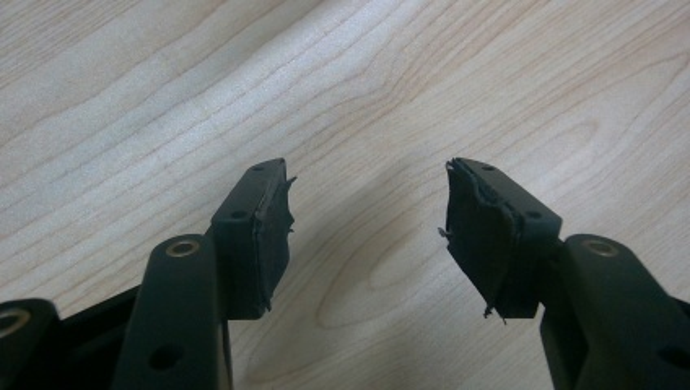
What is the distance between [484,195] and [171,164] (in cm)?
10.2

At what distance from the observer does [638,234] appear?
0.130 m

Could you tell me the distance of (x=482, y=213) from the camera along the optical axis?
8.7 centimetres

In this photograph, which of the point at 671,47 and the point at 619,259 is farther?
the point at 671,47

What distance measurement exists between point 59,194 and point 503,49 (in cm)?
16.7

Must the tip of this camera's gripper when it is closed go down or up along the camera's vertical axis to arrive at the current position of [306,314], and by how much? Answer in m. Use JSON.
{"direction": "down", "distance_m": 0.046}

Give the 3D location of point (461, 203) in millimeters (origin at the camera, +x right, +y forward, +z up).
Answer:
(32, 99, -2)

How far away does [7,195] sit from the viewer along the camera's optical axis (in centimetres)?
11.9

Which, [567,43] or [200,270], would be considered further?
[567,43]

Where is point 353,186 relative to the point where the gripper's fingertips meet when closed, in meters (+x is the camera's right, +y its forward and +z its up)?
(-0.002, 0.018, -0.001)

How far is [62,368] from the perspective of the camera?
6.0cm

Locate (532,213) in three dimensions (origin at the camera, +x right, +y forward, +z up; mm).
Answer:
(40, 76, -4)

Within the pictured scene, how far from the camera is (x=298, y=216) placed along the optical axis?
124 mm

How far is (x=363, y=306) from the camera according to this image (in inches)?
4.85

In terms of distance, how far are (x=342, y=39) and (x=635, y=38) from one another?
11.3 cm

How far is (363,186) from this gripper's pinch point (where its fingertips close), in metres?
0.018

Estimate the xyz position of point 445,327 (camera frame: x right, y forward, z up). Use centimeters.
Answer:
(3.5, 12.4, -4.7)

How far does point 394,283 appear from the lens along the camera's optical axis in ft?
0.408

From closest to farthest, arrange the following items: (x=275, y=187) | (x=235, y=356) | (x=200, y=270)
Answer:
1. (x=200, y=270)
2. (x=275, y=187)
3. (x=235, y=356)

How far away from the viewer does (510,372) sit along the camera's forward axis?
125 millimetres

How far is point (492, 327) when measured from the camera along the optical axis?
0.125m

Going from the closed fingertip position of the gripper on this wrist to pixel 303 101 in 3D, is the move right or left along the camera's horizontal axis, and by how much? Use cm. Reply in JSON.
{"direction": "left", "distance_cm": 2.0}

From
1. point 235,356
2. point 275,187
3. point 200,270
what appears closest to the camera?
point 200,270

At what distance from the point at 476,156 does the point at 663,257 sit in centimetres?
8.0

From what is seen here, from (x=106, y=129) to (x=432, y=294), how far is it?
0.420 feet
